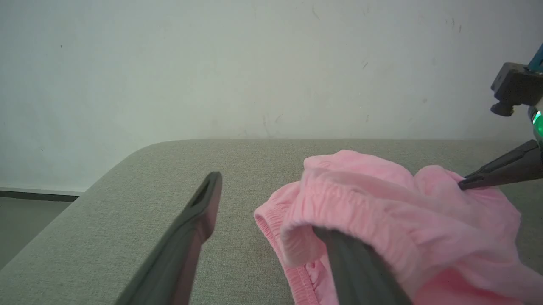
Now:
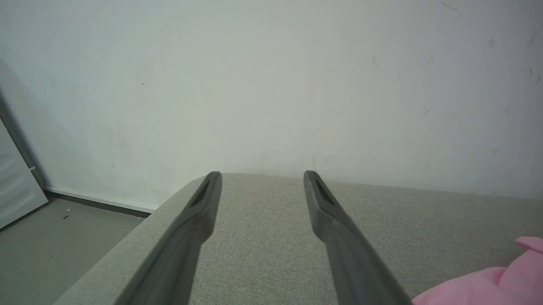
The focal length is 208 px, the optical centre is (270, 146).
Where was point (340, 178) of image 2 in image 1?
[291, 137]
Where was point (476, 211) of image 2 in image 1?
[404, 149]
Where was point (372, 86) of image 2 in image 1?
[314, 40]
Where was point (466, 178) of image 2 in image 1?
[400, 127]
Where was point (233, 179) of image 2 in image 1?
[179, 144]
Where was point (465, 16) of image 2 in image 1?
out of view
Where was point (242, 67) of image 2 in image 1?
[177, 21]
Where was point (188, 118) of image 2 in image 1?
[121, 84]
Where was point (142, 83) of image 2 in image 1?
[60, 44]
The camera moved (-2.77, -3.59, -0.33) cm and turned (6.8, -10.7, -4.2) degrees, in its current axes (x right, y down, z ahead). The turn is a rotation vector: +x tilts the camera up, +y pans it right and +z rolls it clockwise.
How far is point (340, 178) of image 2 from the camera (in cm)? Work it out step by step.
In image 1: (291, 137)
Lens distortion: small
Corrected for the turn = (291, 137) rotated by (-6.8, 10.7, 4.2) degrees = (331, 165)
Parallax in y = 165 - 178 = -13 px
Pixels from centre = 165 - 146 = 19 px
Depth = (focal length * move down - pixels from centre * move ahead) / parallax = (208 * (-3.59) - 19 * (-0.33)) / (-13) = (-746.72 - (-6.27)) / (-13) = -740.45 / (-13) = 57.0 cm
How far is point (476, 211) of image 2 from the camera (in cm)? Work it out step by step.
In image 1: (404, 149)
Lens distortion: too large to triangulate
Depth ~ 30.1 cm
